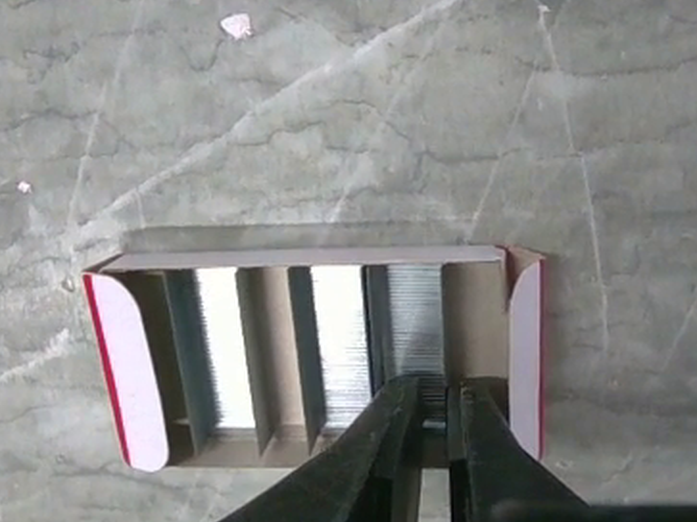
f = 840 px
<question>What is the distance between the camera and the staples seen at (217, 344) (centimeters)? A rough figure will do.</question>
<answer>15 centimeters</answer>
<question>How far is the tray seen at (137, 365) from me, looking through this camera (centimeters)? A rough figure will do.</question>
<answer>15 centimeters</answer>
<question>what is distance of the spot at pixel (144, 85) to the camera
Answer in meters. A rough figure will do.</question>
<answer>0.14 meters</answer>
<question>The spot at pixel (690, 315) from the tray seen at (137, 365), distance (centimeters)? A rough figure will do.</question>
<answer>10 centimeters</answer>
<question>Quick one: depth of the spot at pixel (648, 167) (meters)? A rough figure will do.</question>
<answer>0.13 meters</answer>
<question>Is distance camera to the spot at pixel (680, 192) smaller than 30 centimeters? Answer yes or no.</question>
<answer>yes</answer>
